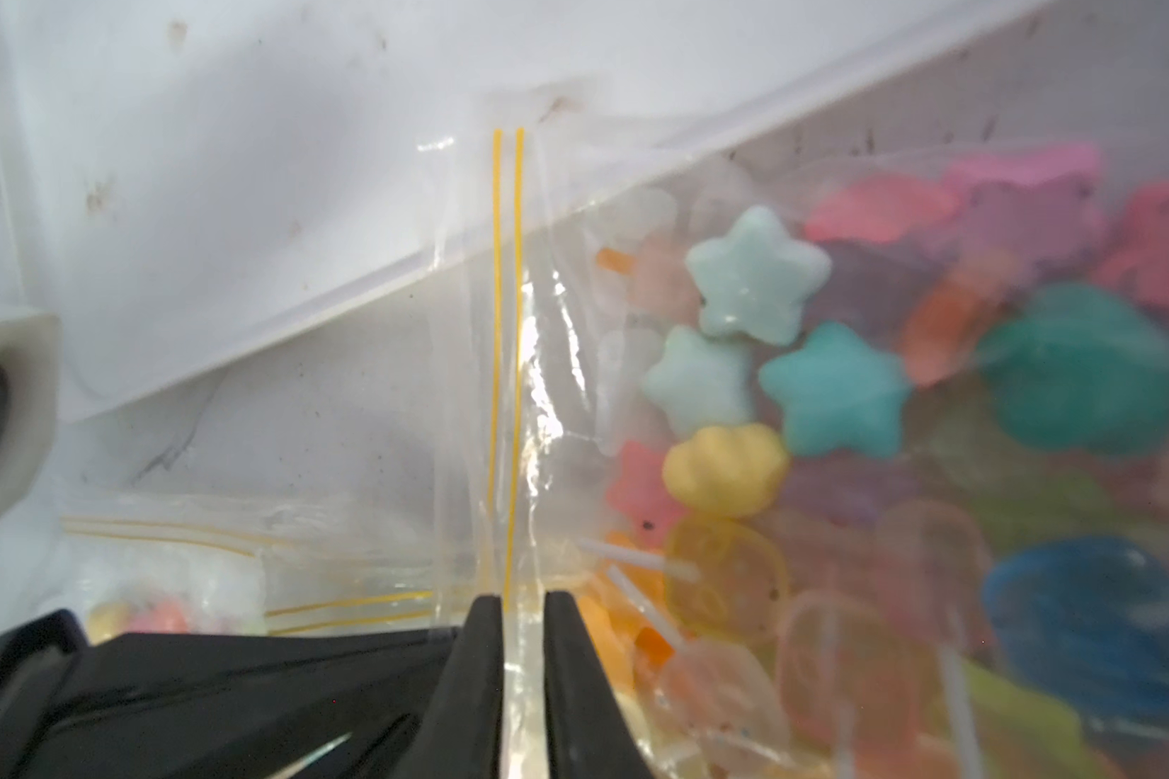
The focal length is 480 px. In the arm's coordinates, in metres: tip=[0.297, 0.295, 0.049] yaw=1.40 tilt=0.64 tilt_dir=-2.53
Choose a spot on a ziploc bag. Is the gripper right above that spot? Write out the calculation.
Ziploc bag: at (830, 397)
Going straight down, the gripper lands at: (567, 568)
Gap right in the image: about 0.053 m
Gap up in the image: about 0.044 m
Image right, in the arm's axes = (cos(yaw), sin(yaw)) = (cos(1.40), sin(1.40)) = (0.170, 0.985)
Image up, in the arm's axes = (-sin(yaw), cos(yaw)) = (-0.985, 0.170)
Move = gap right * image right + gap up * image up = 0.053 * (0.170, 0.985) + 0.044 * (-0.985, 0.170) = (-0.034, 0.060) m
Target = tip + move = (0.297, 0.295) + (-0.034, 0.060) = (0.263, 0.355) m
Length of the move = sqrt((-0.034)^2 + 0.060^2) = 0.069 m
Lined up (within 0.02 m)? 0.069 >= 0.02, so no
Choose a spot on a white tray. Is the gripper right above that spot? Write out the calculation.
White tray: at (225, 81)
Going straight down, the gripper lands at: (567, 568)
Gap right in the image: about -0.132 m
Gap up in the image: about 0.139 m
Image right, in the arm's axes = (cos(yaw), sin(yaw)) = (cos(1.40), sin(1.40)) = (0.170, 0.985)
Image up, in the arm's axes = (-sin(yaw), cos(yaw)) = (-0.985, 0.170)
Move = gap right * image right + gap up * image up = -0.132 * (0.170, 0.985) + 0.139 * (-0.985, 0.170) = (-0.159, -0.106) m
Target = tip + move = (0.297, 0.295) + (-0.159, -0.106) = (0.138, 0.189) m
Length of the move = sqrt((-0.159)^2 + (-0.106)^2) = 0.191 m
Lined up (within 0.02 m)? 0.191 >= 0.02, so no
